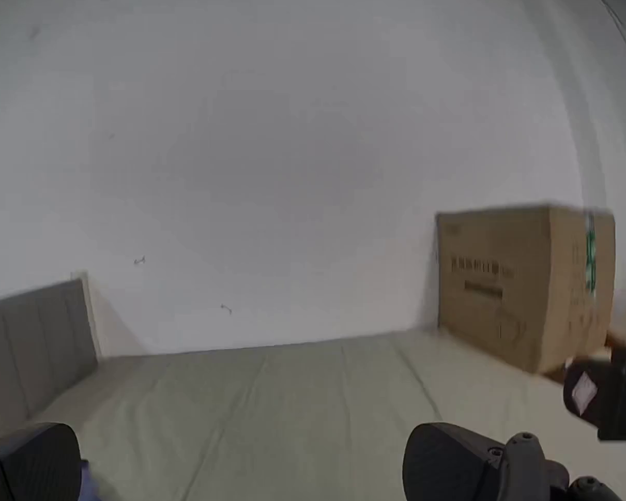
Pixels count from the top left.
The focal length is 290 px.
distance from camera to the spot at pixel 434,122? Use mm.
1221

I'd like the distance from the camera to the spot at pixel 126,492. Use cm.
31.4

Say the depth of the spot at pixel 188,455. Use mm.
448

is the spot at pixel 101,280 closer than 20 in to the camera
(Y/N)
N.

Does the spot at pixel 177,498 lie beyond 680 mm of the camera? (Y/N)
N.

